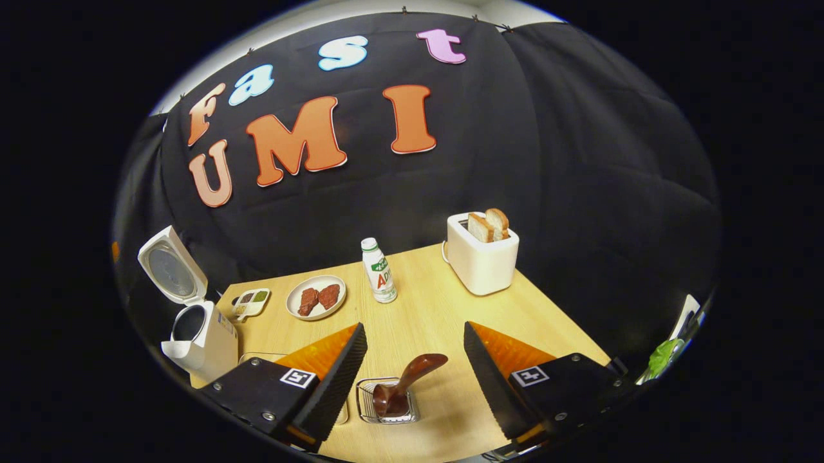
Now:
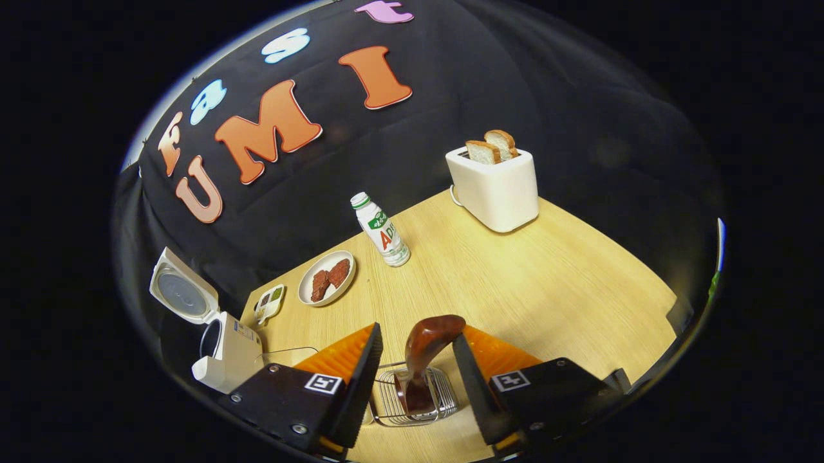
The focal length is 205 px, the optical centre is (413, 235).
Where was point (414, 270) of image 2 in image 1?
[398, 309]
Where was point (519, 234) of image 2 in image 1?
[490, 298]
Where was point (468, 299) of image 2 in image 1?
[440, 341]
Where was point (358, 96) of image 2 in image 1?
[388, 136]
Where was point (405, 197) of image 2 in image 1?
[401, 241]
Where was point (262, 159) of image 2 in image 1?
[284, 168]
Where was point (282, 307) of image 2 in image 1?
[264, 309]
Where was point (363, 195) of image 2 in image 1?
[373, 241]
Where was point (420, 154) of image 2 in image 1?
[425, 204]
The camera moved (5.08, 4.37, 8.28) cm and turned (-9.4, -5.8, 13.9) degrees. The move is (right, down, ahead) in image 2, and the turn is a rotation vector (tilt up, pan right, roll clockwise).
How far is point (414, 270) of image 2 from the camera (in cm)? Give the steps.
In image 1: (398, 309)
Lens distortion: too large to triangulate
Depth ~ 43.7 cm
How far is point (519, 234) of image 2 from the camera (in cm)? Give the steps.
In image 1: (490, 298)
Lens distortion: too large to triangulate
Depth ~ 38.2 cm
